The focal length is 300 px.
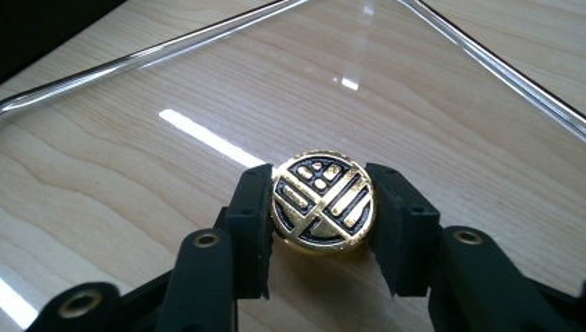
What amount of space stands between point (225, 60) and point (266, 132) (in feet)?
0.173

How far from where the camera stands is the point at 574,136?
132 millimetres

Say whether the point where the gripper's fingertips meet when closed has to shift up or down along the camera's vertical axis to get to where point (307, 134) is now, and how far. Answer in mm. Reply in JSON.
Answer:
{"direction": "up", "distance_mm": 20}

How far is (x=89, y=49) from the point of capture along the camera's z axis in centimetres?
16.8

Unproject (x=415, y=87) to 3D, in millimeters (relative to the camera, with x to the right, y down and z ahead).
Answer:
(61, -38, 148)

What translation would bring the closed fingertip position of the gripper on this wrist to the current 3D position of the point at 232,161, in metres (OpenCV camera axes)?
(-0.035, -0.009, 0.018)

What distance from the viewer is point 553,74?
0.492 ft

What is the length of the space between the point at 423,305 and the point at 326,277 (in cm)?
3.4

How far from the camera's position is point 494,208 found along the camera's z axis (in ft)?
0.384

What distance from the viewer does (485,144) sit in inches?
5.16

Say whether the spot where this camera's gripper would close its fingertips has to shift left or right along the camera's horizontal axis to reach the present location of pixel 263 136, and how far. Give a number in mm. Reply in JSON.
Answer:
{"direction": "left", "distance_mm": 22}

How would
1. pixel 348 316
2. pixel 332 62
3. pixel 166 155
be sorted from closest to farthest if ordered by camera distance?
pixel 348 316
pixel 166 155
pixel 332 62

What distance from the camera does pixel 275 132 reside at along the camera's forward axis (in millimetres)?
137

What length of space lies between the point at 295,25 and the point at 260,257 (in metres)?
0.145

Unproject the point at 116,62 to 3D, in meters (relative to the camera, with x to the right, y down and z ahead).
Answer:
(-0.095, -0.056, 0.161)

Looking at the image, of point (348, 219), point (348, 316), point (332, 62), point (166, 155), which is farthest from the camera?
point (332, 62)

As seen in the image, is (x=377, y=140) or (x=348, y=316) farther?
(x=377, y=140)

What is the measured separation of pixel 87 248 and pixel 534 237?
168mm

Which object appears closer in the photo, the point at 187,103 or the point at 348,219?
the point at 348,219

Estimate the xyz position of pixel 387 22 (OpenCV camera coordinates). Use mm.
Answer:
(55, -82, 172)

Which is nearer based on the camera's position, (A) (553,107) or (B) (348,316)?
(B) (348,316)

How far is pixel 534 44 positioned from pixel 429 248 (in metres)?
0.158

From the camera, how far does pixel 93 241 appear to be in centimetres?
11.5

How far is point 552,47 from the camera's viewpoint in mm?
159

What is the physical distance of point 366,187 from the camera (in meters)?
0.084

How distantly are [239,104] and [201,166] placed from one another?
0.037m

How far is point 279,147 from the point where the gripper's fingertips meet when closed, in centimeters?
2.9
